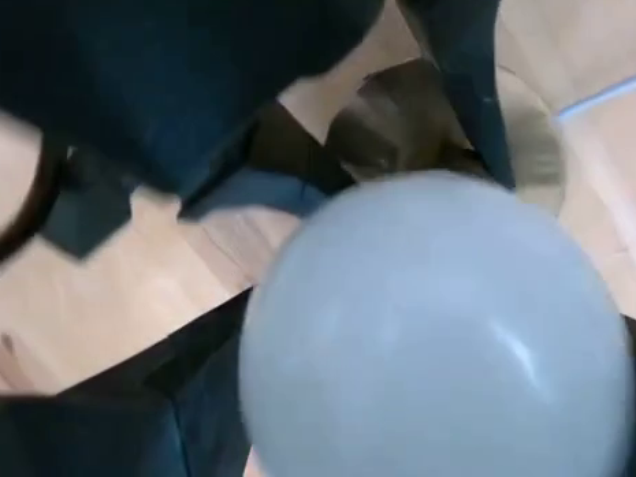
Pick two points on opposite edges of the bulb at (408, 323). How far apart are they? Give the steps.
Actual size ≈ 6.5 cm
Edge pixels: (244, 323), (624, 323)
Size in the image = 624 − 244 = 380 px
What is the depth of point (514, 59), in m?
0.179
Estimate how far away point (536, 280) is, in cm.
6.5
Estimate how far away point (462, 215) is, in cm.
6.6
